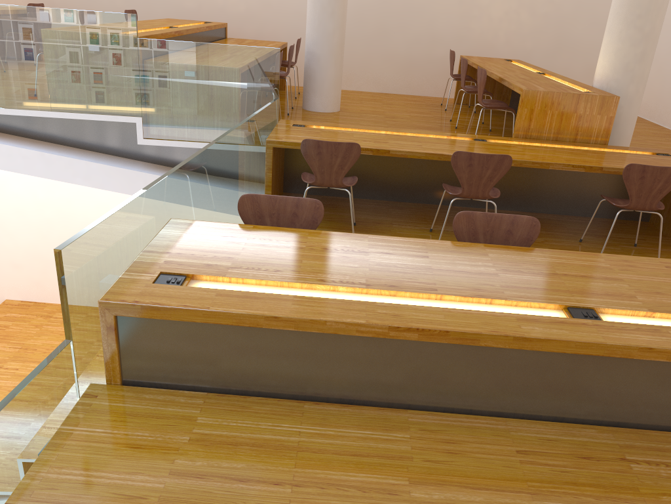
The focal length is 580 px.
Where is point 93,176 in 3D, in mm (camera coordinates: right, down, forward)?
(-2007, -622, 4816)

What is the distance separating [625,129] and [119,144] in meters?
4.38

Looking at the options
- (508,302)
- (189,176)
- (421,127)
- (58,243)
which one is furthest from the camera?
(58,243)

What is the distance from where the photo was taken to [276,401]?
1918 millimetres

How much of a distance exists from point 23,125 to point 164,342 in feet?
12.8

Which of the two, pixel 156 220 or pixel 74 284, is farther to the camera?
pixel 156 220

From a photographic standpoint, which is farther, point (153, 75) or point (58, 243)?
point (58, 243)

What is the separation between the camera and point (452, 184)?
190 inches

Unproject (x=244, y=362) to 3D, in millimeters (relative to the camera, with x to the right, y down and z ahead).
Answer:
(-299, 361, 1900)

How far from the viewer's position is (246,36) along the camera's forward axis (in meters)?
7.94

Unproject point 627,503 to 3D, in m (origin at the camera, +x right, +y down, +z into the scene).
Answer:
(0.81, 0.70, 1.62)

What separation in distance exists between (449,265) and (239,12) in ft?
21.9

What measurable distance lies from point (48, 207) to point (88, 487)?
8536 millimetres

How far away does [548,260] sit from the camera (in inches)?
93.8

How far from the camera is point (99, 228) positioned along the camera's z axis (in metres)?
1.97

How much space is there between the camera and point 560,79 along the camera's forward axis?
5.51 meters

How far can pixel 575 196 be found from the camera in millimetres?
4817

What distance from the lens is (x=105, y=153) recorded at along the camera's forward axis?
501cm

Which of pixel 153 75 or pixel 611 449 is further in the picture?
pixel 153 75

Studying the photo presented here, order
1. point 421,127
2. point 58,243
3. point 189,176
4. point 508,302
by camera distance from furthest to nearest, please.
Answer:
point 58,243
point 421,127
point 189,176
point 508,302

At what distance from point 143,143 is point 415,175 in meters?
2.24

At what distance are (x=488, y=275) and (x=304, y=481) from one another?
105 cm

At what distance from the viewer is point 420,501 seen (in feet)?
5.17
